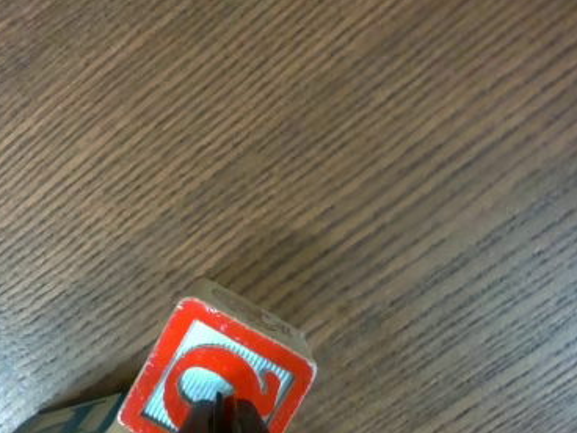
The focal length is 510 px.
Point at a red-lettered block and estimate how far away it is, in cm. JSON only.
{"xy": [228, 350], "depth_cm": 9.6}
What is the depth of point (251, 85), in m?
0.12
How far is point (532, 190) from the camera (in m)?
0.12
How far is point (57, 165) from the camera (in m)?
0.13
